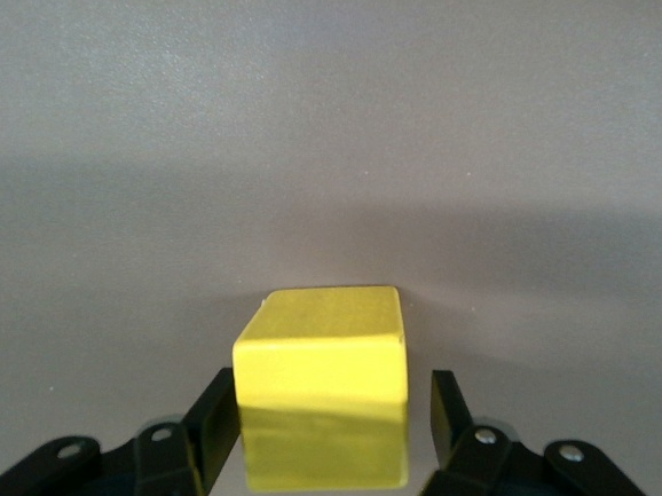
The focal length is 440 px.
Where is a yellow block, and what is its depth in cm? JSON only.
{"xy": [318, 354], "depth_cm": 12.5}
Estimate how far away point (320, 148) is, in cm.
16.3
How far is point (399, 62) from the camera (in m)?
0.16
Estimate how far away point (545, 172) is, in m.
0.16
